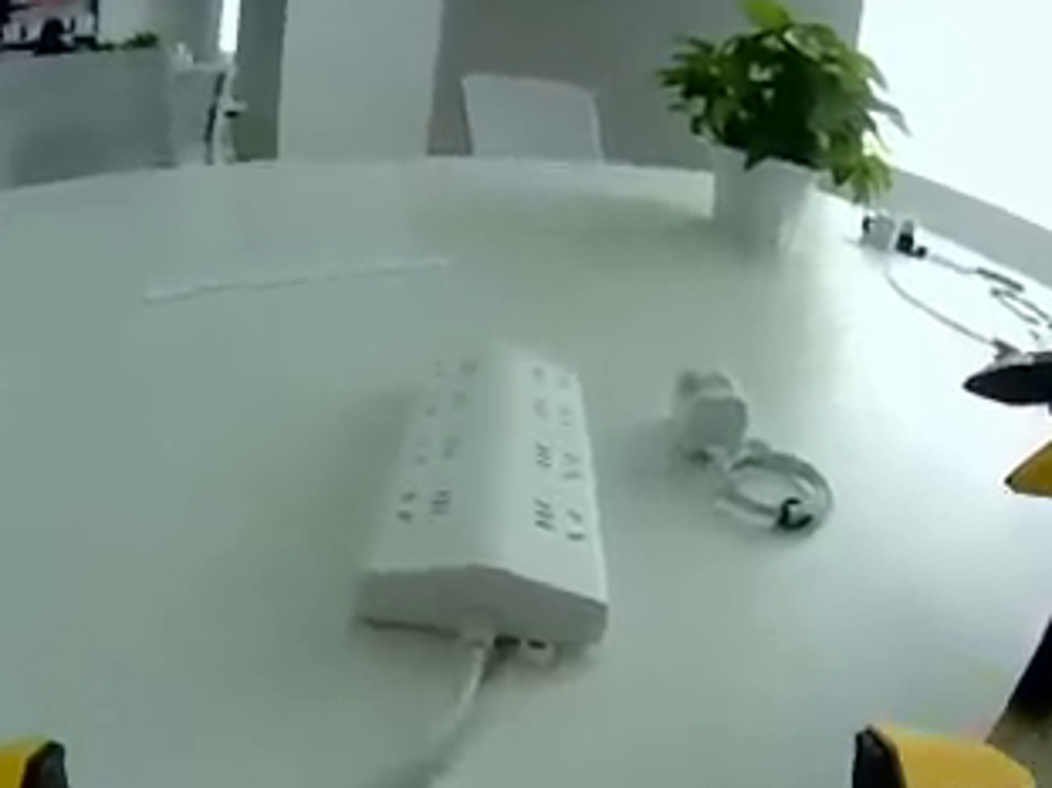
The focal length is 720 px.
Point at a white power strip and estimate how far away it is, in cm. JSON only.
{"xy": [492, 515], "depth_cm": 26.8}
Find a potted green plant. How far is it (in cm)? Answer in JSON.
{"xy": [786, 103], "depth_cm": 79.2}
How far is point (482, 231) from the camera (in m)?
0.784
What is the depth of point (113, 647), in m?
0.229
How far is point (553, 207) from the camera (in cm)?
94.8
